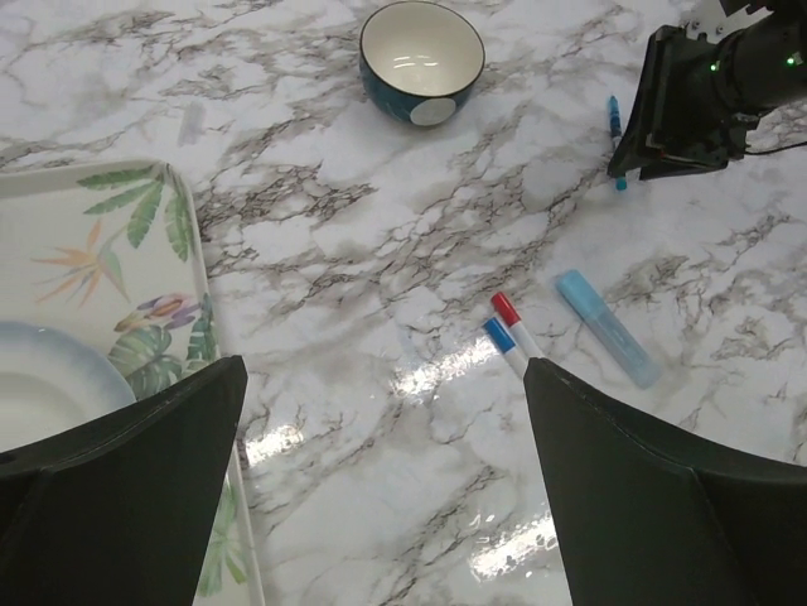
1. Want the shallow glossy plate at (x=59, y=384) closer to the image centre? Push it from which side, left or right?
Left
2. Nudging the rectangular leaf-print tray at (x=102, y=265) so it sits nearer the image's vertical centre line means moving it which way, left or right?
Right
